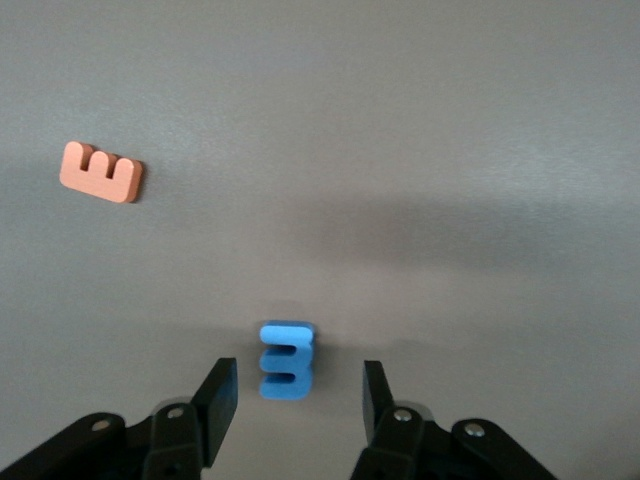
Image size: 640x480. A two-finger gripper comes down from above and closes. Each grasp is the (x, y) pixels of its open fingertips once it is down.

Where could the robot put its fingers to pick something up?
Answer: [[93, 218], [115, 126]]

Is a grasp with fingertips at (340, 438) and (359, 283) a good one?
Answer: No

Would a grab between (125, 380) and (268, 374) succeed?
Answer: No

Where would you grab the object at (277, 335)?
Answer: [[240, 355], [336, 357]]

